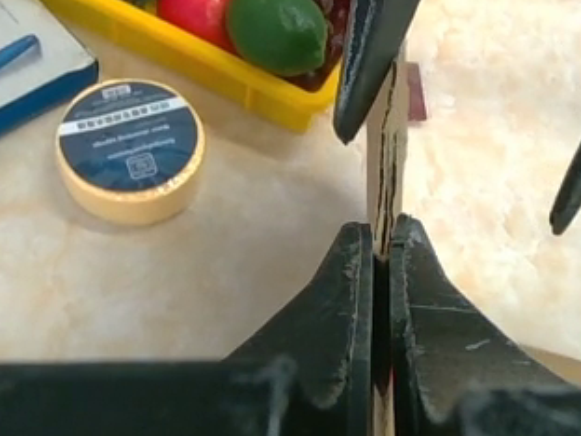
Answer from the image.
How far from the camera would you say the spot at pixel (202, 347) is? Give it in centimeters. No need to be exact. Close to 51 centimeters.
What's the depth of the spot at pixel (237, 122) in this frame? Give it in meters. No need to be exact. 0.60 meters from the camera.
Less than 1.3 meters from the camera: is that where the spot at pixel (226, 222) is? yes
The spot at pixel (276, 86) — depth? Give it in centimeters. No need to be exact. 54 centimeters.
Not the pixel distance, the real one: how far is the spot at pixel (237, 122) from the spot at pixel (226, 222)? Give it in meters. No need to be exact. Estimated: 0.09 meters.
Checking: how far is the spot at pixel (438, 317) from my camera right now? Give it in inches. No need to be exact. Depth: 4 inches.
